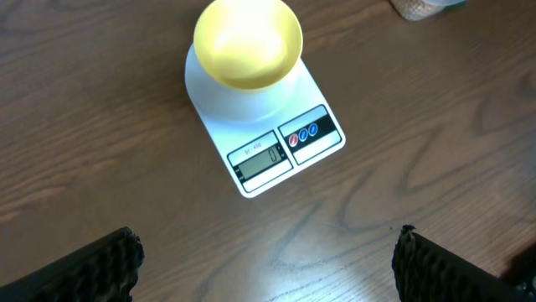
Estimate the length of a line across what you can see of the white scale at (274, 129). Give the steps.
True size: about 14.9 cm
Edge pixels: (207, 129), (309, 74)
Apparent size = sqrt((309 - 207)^2 + (129 - 74)^2) = 116 px
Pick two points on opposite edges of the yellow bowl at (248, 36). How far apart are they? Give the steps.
True size: about 11.9 cm
Edge pixels: (193, 44), (301, 44)
Apparent size = 301 - 193 = 108 px
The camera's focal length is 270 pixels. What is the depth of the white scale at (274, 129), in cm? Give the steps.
Distance from the camera = focal length * true size / apparent size = 270 * 14.9 / 116 = 34.7 cm
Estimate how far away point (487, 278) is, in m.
0.064
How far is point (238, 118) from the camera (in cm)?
33.3
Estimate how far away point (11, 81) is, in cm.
36.7
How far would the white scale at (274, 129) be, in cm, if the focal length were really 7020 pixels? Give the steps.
Distance from the camera = focal length * true size / apparent size = 7020 * 14.9 / 116 = 901.7 cm
